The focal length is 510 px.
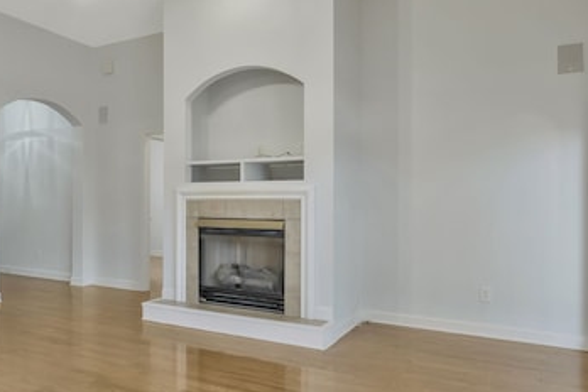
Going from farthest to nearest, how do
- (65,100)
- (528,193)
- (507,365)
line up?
1. (65,100)
2. (528,193)
3. (507,365)

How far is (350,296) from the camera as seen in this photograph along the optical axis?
4.86 meters

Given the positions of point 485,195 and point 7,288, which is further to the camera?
point 7,288

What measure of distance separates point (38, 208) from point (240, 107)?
4.16 metres

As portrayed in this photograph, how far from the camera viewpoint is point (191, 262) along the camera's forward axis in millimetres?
4928

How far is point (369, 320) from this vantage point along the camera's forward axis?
5.17 meters

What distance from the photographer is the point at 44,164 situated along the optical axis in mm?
7372

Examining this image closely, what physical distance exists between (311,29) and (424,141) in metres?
1.51

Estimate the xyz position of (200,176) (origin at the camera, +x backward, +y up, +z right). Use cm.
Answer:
(-532, 21, -102)

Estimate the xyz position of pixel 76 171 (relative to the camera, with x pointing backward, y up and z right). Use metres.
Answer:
(-6.68, 0.34, -3.03)

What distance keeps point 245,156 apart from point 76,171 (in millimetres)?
2888

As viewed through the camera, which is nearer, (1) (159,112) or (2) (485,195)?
(2) (485,195)

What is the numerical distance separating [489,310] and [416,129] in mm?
1749

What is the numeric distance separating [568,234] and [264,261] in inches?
101

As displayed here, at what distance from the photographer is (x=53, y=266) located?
7217 mm

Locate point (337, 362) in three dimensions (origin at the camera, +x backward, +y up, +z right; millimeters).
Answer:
(-3843, -1229, 295)

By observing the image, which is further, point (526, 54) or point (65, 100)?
point (65, 100)

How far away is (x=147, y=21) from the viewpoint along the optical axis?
5.88 m

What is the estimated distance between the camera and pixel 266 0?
4.67 m

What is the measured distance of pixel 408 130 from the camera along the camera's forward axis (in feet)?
16.6

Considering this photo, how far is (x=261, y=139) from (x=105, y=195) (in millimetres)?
2783

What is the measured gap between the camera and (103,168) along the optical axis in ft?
22.1

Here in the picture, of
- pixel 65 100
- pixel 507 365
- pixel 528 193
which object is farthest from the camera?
pixel 65 100
